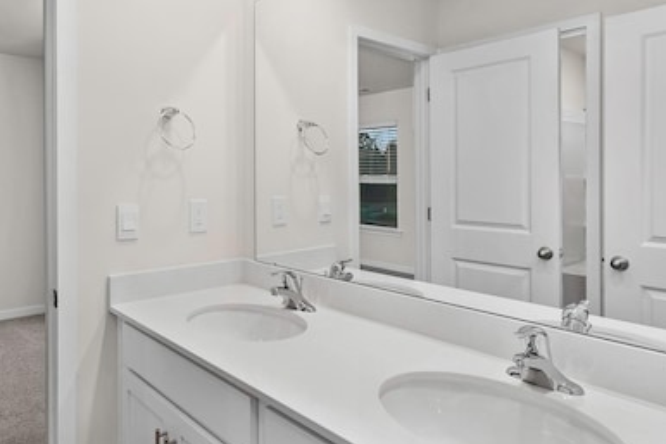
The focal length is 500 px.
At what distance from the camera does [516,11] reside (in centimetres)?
129

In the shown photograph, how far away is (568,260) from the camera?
4.07 ft

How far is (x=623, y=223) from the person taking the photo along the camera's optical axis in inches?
45.1

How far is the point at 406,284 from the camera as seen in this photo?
5.06ft

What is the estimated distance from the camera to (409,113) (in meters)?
1.51

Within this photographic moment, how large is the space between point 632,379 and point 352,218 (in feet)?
2.81

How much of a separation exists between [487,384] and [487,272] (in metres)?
0.33

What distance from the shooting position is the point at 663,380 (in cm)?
106

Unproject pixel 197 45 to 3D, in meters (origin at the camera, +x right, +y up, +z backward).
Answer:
(-0.52, 0.67, -1.81)

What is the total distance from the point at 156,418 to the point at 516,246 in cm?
109

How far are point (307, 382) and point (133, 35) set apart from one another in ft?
4.25

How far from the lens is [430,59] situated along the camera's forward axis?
56.5 inches

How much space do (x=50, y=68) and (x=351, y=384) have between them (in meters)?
1.29

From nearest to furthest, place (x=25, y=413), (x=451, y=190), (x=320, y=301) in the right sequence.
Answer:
(x=451, y=190) → (x=320, y=301) → (x=25, y=413)

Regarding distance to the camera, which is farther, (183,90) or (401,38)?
(183,90)

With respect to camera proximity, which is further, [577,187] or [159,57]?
[159,57]

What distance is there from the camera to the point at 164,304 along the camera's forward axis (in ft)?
5.41

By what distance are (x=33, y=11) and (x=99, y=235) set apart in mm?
2422

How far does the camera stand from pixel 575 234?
4.00 feet

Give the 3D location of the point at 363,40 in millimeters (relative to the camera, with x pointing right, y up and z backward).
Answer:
(92, 596, -1624)

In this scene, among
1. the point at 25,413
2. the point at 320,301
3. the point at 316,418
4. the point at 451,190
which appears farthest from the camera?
the point at 25,413

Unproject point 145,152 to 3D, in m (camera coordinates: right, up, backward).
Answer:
(-0.67, 0.25, -1.69)

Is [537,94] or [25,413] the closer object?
[537,94]
